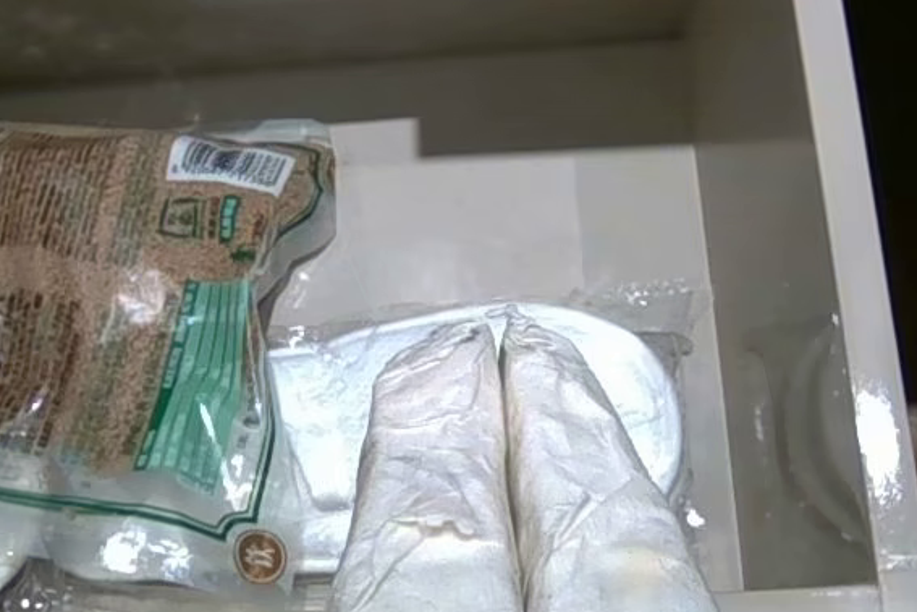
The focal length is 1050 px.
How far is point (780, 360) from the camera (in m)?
0.389
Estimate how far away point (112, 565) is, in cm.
41.6
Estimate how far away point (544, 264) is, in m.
0.494
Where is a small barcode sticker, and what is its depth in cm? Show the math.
Pixel: (240, 167)
Opposite edges: (170, 157), (290, 174)
Apparent span = sqrt((290 - 170)^2 + (174 - 157)^2) = 121 px
Real span: about 5.5 cm
Depth = focal length * real span / apparent span = 1050 * 5.5 / 121 = 47.7 cm
